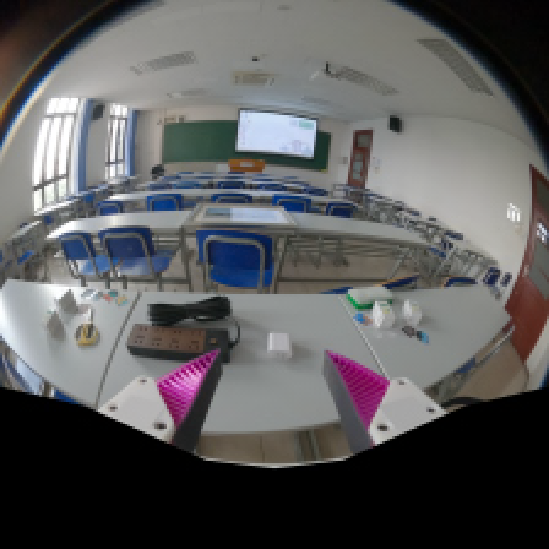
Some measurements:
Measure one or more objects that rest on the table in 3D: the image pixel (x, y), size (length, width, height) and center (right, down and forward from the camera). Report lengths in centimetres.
white power adapter: [278, 344], [5.3, 4.5, 3.1], [1.0, 15.5, 43.8] cm

